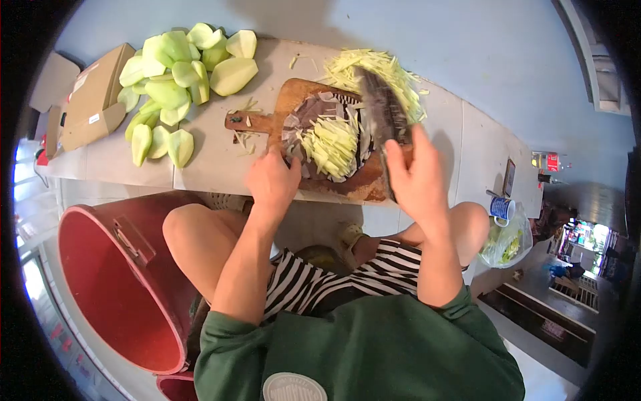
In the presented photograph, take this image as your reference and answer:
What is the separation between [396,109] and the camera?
210 millimetres

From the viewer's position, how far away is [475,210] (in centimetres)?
39.3

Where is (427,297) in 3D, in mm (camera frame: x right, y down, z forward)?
(169, 168, 293)

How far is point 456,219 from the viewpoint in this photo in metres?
0.396

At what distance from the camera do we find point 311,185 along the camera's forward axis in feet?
1.398

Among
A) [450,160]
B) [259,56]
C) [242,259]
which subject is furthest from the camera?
[450,160]

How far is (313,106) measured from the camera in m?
0.390

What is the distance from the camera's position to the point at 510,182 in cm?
65.3

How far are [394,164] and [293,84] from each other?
290 millimetres

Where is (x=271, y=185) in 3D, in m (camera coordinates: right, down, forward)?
(-0.092, -0.022, 0.317)

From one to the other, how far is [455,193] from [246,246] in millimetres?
619

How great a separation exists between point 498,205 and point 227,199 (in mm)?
1019

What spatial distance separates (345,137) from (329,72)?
175 millimetres

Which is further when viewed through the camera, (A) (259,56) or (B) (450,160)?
(B) (450,160)

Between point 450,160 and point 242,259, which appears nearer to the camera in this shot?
point 242,259

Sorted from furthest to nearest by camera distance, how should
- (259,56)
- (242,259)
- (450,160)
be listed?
(450,160) → (259,56) → (242,259)

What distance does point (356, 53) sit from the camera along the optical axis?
38.4 cm

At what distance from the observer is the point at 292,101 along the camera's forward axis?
1.274 feet

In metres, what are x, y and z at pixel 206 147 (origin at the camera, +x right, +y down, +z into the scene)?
(-0.269, -0.114, 0.382)

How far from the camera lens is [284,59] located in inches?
15.20

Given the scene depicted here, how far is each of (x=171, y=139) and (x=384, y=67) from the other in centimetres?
49.9

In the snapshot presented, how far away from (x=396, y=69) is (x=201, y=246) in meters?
0.540
